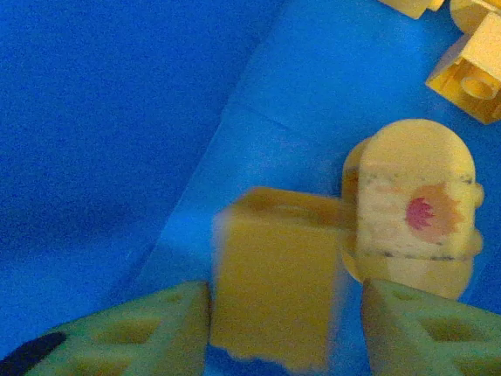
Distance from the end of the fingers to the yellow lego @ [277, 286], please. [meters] 0.009 m away.
